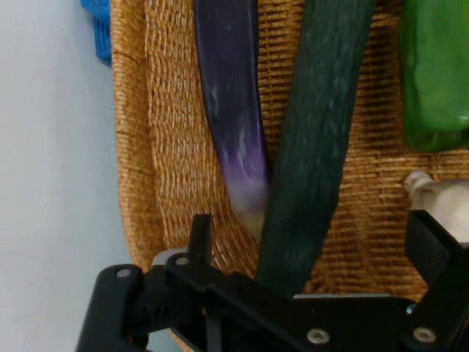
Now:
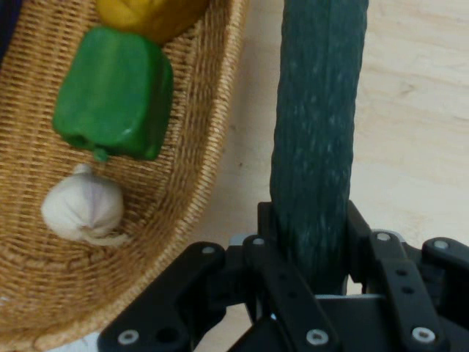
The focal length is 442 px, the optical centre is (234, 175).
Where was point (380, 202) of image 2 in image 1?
out of view
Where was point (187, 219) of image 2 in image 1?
out of view
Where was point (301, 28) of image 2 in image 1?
out of view
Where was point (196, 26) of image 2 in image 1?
out of view
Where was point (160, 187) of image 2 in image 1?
out of view
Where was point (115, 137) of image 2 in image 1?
out of view
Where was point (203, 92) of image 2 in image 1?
out of view
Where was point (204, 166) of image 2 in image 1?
out of view
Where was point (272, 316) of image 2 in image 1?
on the gripper
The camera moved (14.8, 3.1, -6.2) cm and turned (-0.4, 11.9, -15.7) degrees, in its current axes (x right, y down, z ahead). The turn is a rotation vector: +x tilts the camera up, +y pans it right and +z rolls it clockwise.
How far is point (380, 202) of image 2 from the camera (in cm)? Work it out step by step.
In image 1: out of view, so can't triangulate
Depth ≈ 31.2 cm
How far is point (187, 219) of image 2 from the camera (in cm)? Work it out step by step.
In image 1: out of view, so can't triangulate
Depth ≈ 24.9 cm
